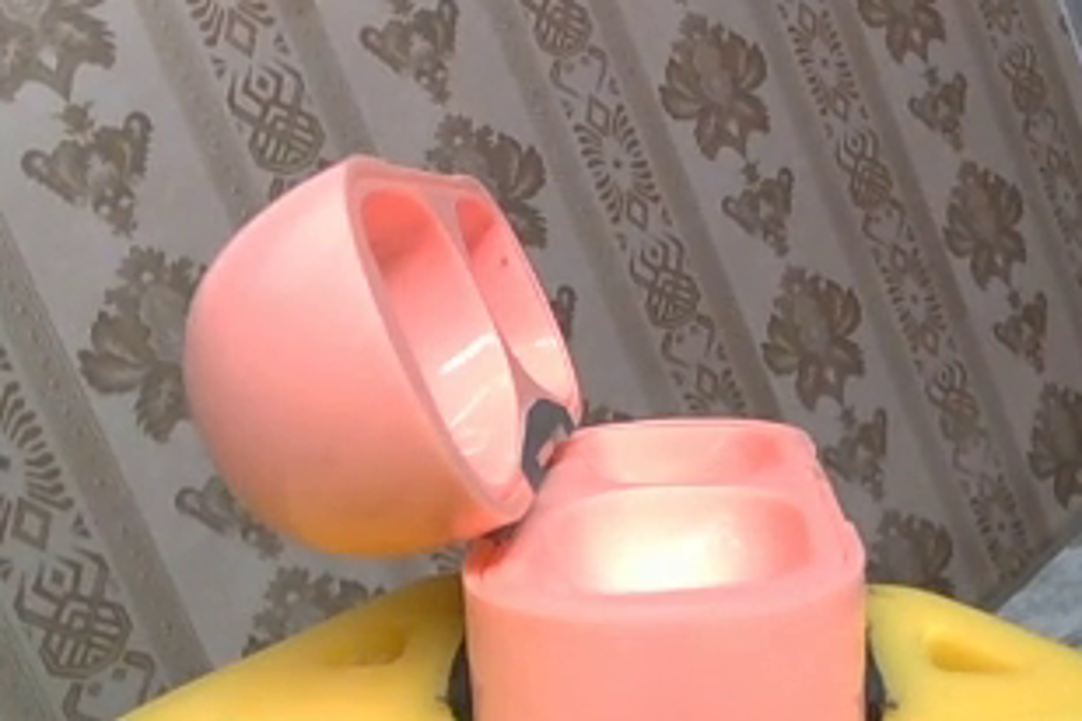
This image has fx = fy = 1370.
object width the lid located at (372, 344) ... 21mm
